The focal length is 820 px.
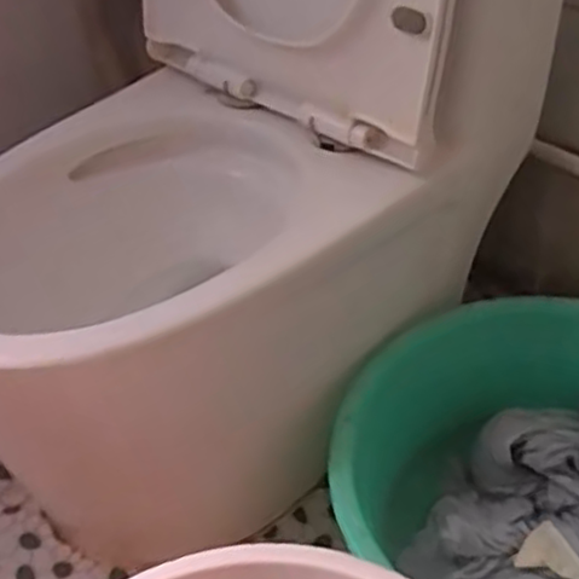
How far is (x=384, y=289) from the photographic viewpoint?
2.773ft

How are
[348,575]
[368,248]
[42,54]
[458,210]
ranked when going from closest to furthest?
[348,575] < [368,248] < [458,210] < [42,54]

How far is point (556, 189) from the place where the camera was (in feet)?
3.536

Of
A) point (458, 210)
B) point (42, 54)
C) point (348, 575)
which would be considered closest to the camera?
point (348, 575)

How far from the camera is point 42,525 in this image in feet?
3.070

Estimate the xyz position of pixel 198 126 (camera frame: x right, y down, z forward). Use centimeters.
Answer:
(-9.8, -17.7, 91.9)

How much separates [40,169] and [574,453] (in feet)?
2.102

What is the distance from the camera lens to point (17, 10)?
107.8cm

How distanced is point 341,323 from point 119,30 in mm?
664

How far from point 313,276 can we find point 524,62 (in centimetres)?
33.2

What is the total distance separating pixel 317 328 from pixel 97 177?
0.288m

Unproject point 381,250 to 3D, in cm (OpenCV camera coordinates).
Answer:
(8.9, -3.6, 79.6)

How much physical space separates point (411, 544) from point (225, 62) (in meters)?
0.553

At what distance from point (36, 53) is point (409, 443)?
702 millimetres

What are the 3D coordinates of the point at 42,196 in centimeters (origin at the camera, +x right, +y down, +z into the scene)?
(-24.9, -9.3, 85.3)

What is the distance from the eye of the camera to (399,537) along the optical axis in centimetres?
88.5

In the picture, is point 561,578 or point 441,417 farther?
point 441,417

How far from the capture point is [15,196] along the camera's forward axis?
838mm

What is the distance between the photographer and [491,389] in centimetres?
94.1

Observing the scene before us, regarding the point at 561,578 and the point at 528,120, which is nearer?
the point at 561,578

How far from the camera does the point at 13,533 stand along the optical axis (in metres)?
0.946

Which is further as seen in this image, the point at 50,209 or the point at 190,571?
the point at 50,209

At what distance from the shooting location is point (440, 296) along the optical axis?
3.085 feet
